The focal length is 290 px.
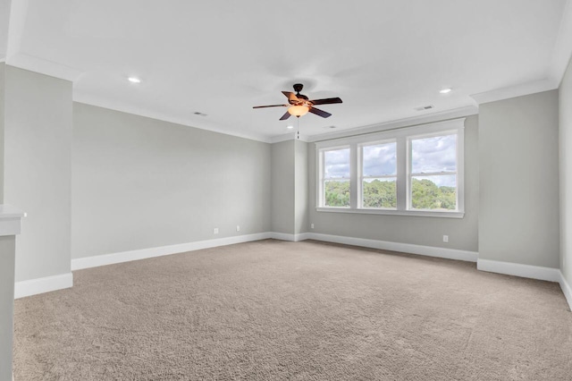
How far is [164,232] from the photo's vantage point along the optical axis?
530cm

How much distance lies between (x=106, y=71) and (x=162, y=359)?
10.9 feet

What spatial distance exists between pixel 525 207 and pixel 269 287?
11.9 ft

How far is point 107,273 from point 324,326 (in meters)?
3.27

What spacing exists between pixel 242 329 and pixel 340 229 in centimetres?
466

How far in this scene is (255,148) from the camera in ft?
23.2

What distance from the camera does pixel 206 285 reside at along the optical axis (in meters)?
3.53

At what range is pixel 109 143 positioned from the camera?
4605 mm

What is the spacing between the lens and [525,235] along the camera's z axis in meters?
3.92

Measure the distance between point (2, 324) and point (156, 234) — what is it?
3.99 m

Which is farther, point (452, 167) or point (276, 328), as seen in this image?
point (452, 167)

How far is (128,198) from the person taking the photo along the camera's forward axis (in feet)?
15.9

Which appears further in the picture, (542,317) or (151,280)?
(151,280)

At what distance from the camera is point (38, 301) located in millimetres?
2977

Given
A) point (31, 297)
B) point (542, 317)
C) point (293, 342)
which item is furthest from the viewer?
point (31, 297)

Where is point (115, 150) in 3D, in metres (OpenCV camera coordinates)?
(-2.79, -0.65, 4.68)

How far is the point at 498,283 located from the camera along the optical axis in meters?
3.64

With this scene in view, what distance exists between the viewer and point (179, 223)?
218 inches

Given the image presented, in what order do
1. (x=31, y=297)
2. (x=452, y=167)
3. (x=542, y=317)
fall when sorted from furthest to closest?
1. (x=452, y=167)
2. (x=31, y=297)
3. (x=542, y=317)

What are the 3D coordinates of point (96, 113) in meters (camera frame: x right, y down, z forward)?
(-2.95, -1.21, 4.47)

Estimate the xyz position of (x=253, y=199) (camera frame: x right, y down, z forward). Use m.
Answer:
(-0.80, 0.23, 7.01)

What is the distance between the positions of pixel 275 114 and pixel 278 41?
2495 mm

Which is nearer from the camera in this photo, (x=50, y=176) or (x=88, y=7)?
(x=88, y=7)
